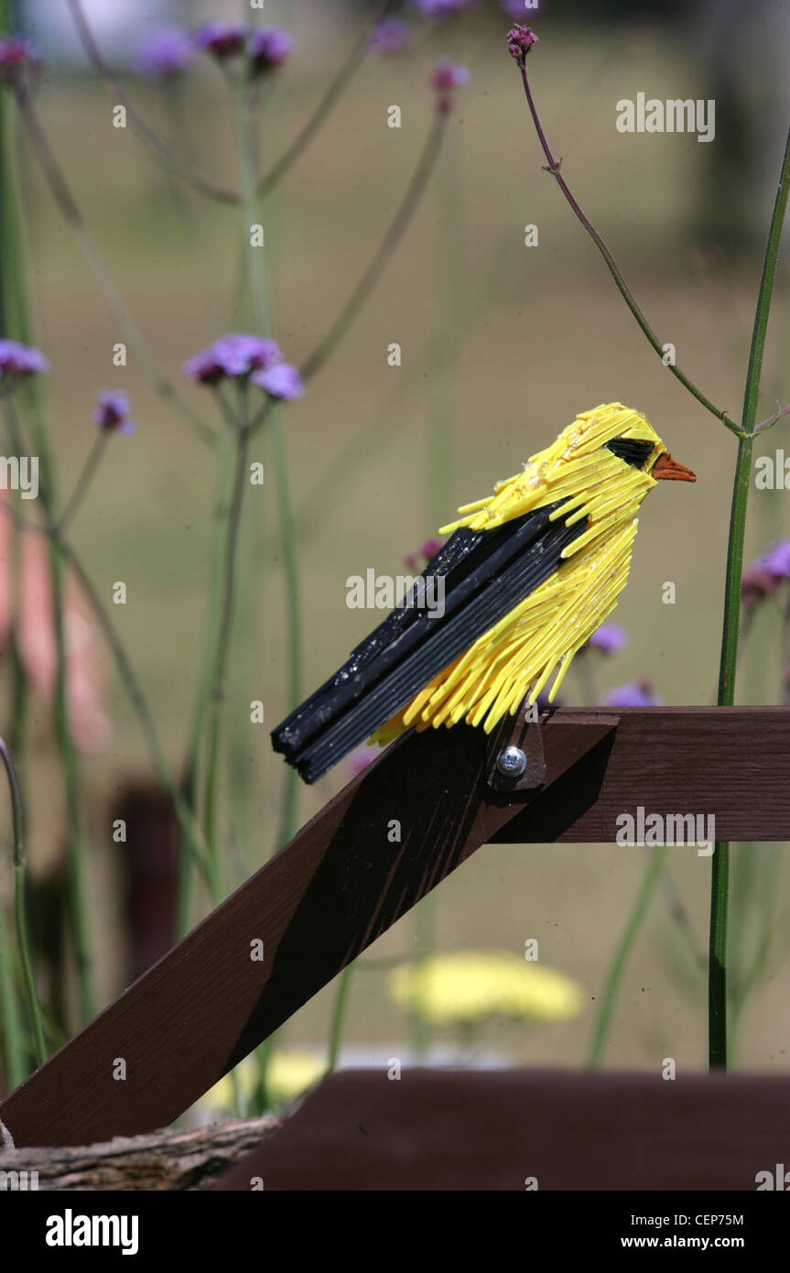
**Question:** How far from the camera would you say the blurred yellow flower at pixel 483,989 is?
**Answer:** 107.6 cm

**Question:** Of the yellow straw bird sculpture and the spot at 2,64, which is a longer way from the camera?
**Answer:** the spot at 2,64

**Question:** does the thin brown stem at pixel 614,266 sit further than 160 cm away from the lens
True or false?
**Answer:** false

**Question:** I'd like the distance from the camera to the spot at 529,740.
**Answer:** 61.9 cm

